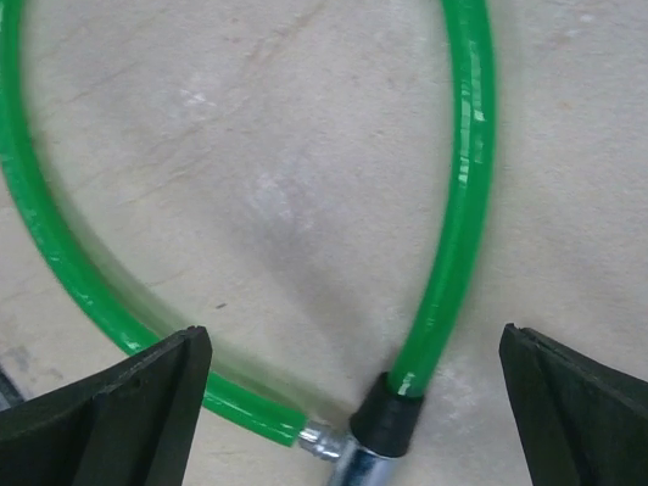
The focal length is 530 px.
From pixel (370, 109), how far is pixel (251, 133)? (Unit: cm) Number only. 4.3
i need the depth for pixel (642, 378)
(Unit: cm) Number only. 15.5
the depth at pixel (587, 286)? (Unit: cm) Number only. 15.6
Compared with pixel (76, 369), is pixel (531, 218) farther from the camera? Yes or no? no
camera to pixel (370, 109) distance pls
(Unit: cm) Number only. 17.0
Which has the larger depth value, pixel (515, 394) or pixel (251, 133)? pixel (251, 133)
